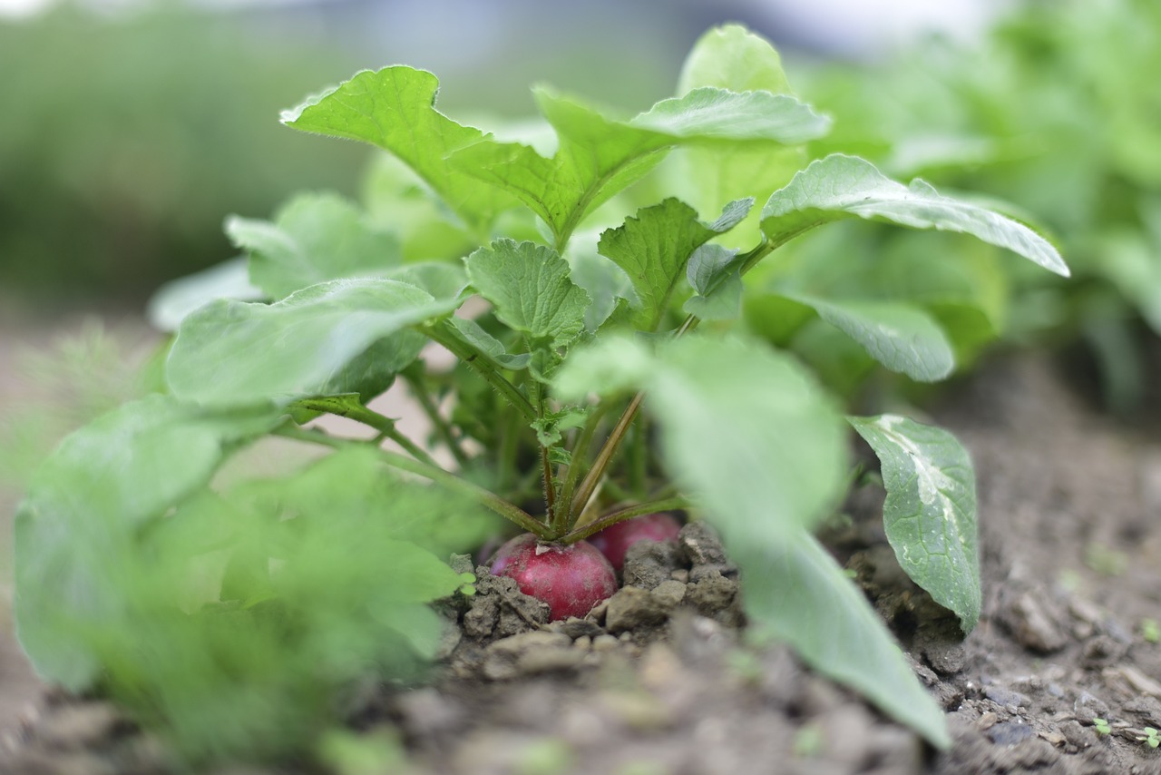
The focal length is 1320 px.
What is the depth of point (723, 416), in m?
0.223
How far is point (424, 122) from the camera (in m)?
0.293
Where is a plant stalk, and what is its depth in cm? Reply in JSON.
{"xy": [425, 473], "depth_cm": 29.2}
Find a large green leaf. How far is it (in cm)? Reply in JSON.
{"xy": [765, 496], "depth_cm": 21.5}
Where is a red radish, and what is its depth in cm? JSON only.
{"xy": [558, 573], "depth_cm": 29.1}
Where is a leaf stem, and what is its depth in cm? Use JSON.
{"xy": [639, 397], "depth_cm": 28.6}
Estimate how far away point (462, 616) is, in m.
0.287
